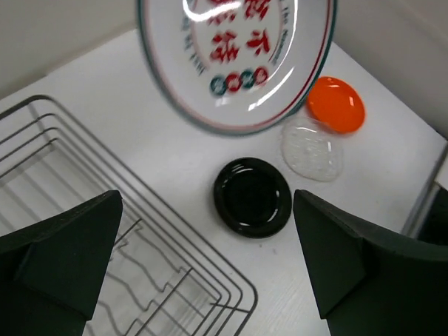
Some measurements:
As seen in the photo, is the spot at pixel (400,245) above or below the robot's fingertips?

below

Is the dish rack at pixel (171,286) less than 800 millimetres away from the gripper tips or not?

yes

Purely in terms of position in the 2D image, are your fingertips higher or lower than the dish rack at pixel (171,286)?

higher

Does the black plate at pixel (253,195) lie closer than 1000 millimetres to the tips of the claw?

yes

